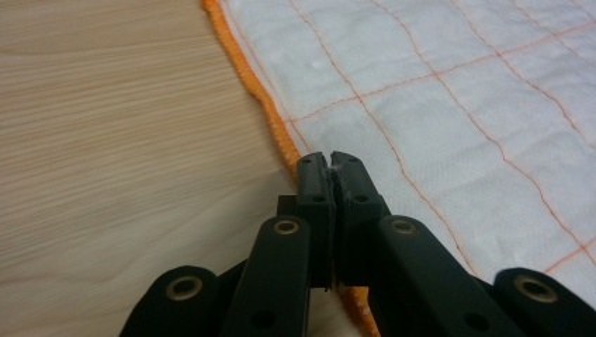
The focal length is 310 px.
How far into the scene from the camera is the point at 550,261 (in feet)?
0.371

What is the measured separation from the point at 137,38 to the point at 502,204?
6.92 inches

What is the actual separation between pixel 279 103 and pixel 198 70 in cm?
3.9

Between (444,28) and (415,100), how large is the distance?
62 millimetres

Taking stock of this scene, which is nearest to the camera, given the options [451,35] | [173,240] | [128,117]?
[173,240]

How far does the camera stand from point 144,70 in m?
0.133

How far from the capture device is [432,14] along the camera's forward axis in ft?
0.581

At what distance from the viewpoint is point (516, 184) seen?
12.7 cm

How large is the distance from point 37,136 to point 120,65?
0.143 feet

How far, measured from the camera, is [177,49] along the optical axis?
5.57 inches

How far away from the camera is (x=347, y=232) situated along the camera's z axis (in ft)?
0.253

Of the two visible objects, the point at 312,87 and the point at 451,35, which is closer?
the point at 312,87

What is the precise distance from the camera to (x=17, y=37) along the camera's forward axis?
13.4 cm

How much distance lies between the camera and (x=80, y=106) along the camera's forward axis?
121 millimetres

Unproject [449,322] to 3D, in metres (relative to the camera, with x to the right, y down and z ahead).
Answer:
(0.023, 0.023, 0.046)

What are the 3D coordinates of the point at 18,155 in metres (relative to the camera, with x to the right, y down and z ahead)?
(-0.100, -0.005, 0.109)

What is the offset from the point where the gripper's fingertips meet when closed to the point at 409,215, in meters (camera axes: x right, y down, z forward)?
(0.033, 0.010, 0.002)

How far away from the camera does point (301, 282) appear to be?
55mm

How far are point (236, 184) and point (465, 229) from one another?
88mm

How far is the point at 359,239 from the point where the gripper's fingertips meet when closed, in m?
0.038

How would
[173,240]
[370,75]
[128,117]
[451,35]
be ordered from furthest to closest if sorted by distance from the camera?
[451,35], [370,75], [128,117], [173,240]

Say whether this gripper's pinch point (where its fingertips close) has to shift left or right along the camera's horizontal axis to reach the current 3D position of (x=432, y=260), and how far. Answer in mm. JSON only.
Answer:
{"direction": "right", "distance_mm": 17}

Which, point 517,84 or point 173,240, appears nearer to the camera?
point 173,240

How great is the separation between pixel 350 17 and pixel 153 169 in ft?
0.424

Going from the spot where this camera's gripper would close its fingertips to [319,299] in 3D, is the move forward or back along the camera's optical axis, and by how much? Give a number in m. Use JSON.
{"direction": "back", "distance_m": 0.023}

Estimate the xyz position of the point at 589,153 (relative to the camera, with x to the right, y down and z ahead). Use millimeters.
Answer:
(134, -7, 140)

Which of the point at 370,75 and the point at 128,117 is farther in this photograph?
the point at 370,75
